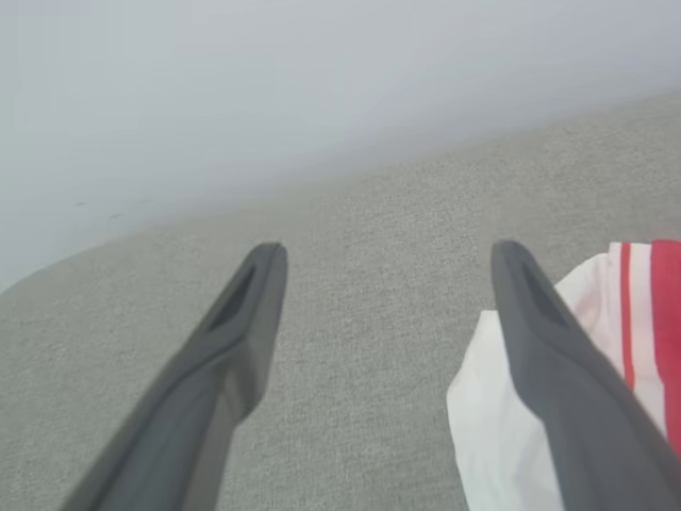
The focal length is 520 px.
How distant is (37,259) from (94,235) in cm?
8.1

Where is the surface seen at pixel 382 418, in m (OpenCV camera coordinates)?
(0.019, 0.072, 0.234)

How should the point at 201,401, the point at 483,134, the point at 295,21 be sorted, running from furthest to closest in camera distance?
the point at 483,134
the point at 295,21
the point at 201,401

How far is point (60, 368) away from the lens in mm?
327

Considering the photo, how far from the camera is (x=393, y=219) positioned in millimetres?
328

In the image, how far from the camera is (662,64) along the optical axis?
489 millimetres

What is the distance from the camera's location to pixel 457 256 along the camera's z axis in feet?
0.943

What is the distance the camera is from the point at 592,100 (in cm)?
51.7

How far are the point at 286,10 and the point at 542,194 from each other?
28.5 centimetres

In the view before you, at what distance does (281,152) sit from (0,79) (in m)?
0.255

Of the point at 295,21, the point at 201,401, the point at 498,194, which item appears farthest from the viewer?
the point at 295,21

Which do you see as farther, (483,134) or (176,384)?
(483,134)

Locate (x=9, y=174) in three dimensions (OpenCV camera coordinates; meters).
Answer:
(-0.336, -0.084, 0.560)

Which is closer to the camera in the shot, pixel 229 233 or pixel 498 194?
pixel 498 194

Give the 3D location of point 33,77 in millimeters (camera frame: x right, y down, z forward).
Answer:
(-275, -161, 485)

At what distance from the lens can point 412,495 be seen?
0.208 metres

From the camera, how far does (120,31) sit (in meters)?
0.458

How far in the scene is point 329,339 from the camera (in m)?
0.275

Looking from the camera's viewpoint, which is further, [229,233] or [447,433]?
[229,233]

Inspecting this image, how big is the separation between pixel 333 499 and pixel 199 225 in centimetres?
23.9

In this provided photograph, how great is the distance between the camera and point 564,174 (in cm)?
31.2

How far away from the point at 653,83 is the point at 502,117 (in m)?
0.167

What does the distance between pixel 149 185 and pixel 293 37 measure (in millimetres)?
230
